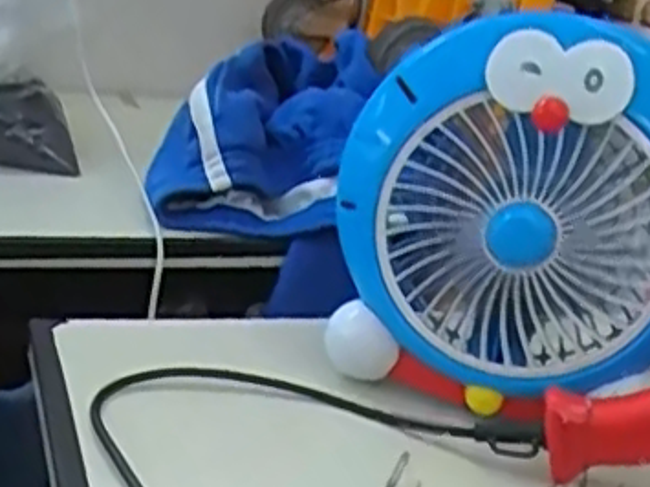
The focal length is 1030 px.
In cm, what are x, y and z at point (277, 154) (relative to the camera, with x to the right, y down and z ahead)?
(-4.7, -8.7, 100.4)

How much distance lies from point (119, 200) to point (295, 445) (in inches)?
23.39

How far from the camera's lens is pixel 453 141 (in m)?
0.70

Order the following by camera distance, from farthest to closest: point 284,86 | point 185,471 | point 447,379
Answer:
point 284,86
point 447,379
point 185,471

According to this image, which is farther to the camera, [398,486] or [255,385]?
[255,385]

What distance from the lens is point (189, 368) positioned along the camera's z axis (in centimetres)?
66.8

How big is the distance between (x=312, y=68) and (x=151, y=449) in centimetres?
64.5

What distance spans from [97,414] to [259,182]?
0.41 meters

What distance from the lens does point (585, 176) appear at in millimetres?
648

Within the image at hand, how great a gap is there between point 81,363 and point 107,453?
0.279ft

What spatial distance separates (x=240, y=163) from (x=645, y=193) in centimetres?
44.3

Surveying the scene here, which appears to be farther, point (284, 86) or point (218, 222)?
point (284, 86)

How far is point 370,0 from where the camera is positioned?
131.5 cm

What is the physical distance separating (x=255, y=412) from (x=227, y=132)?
0.40 metres

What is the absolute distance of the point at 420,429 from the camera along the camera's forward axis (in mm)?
659

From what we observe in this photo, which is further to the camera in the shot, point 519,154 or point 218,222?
point 218,222

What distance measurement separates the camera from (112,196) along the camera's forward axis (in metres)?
1.15

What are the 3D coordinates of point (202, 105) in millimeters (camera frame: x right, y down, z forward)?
(-117, -132, 980)

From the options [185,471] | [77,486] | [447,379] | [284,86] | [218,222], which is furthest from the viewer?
[284,86]

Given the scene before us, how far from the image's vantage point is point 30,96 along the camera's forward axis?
41.23 inches

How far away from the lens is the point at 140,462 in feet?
2.02

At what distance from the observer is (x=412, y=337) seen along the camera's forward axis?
2.283 feet

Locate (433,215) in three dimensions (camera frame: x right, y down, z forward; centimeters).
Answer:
(7.1, -1.9, 68.2)
